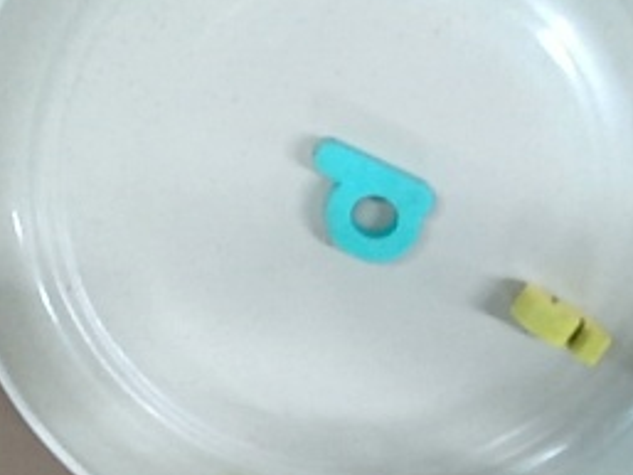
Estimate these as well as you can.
As seen in the photo, which lies farther from the camera: the beige plate at x=262, y=15 or pixel x=35, y=463?
Answer: Pixel x=35, y=463.
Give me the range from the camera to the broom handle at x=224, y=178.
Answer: No broom handle in this image.
